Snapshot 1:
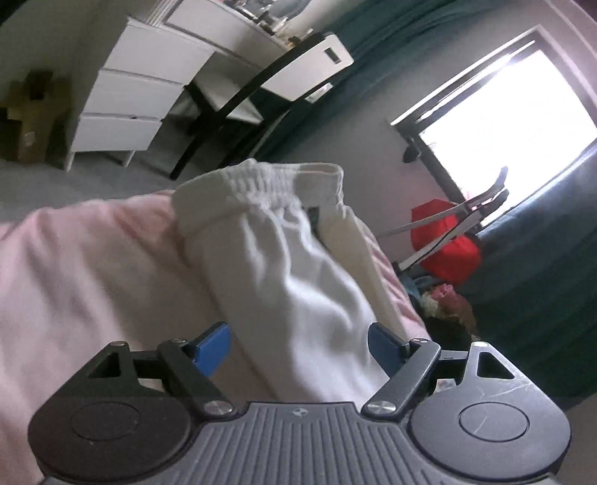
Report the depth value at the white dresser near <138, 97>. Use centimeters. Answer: 71 cm
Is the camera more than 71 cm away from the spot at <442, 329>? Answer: yep
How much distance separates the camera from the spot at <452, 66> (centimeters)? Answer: 119 cm
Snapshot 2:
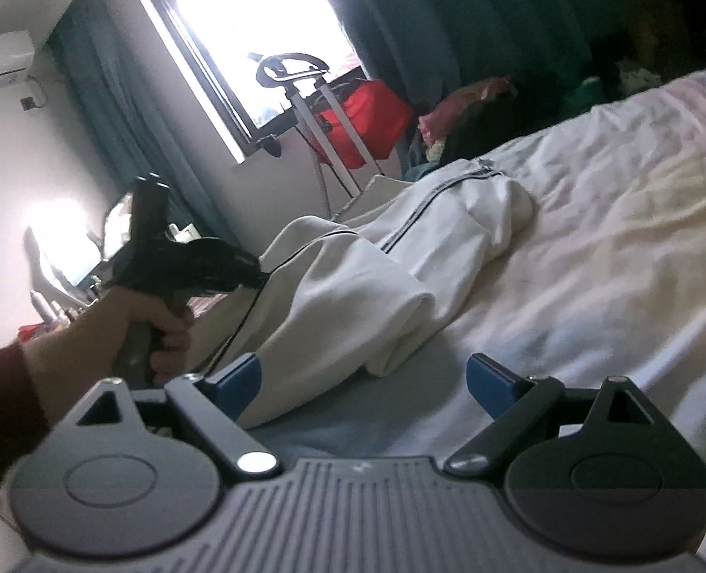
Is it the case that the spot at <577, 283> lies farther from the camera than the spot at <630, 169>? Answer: nope
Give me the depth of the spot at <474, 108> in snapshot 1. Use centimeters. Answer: 129 cm
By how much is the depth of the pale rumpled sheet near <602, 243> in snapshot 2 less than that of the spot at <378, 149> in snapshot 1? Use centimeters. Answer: 128 cm
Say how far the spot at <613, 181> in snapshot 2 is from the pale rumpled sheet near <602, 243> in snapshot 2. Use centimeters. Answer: 12 cm
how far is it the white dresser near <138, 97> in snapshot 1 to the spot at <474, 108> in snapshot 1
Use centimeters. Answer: 178 cm
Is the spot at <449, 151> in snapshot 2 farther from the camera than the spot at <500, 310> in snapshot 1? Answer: nope
